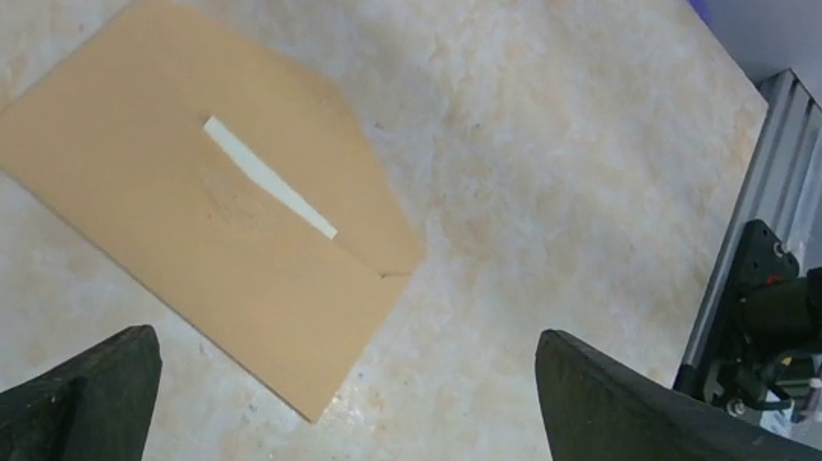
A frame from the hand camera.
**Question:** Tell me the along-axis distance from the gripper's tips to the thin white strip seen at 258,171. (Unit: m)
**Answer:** 0.198 m or so.

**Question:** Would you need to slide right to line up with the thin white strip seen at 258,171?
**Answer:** No.

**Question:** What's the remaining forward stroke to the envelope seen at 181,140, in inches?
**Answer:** 7.8 in in the pointing direction.

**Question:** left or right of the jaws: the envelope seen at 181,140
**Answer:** From what I can see, left.

